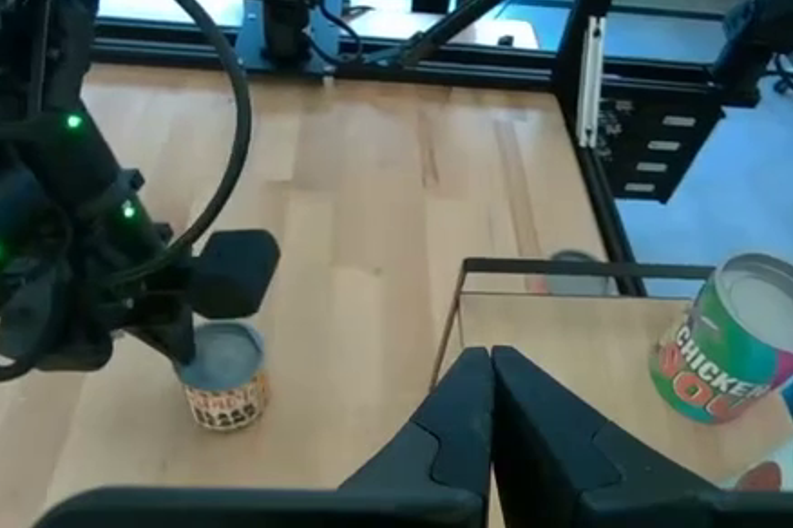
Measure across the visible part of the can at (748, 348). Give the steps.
Real span: about 6.0 cm
Edges: (702, 289), (778, 385)
Span in pixels = sqrt((778 - 702)^2 + (385 - 289)^2) = 122 px
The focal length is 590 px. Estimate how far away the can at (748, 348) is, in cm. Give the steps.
Depth = focal length * real span / span in pixels = 590 * 6.0 / 122 = 29.0 cm
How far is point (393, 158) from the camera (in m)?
0.669
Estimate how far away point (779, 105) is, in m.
2.457
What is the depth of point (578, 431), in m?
0.072
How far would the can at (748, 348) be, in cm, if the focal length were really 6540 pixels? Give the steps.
Depth = focal length * real span / span in pixels = 6540 * 6.0 / 122 = 321.6 cm
